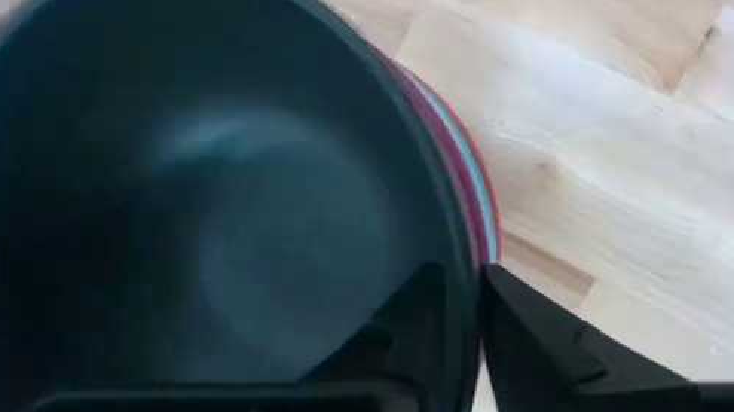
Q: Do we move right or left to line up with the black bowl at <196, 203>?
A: left
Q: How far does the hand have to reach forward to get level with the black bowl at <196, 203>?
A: about 5.6cm
